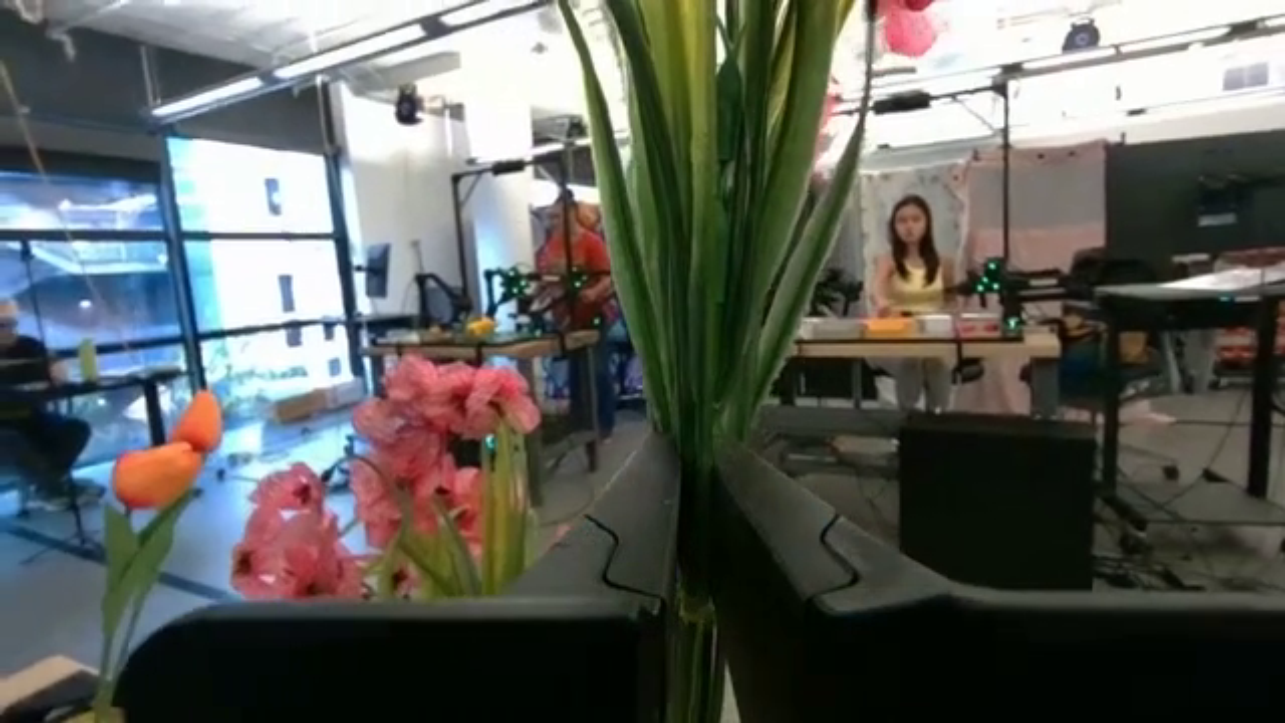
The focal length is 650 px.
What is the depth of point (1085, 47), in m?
3.568
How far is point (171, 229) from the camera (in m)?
4.275
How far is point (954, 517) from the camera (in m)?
2.337
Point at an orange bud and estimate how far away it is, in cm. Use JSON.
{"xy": [153, 474], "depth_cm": 37.8}
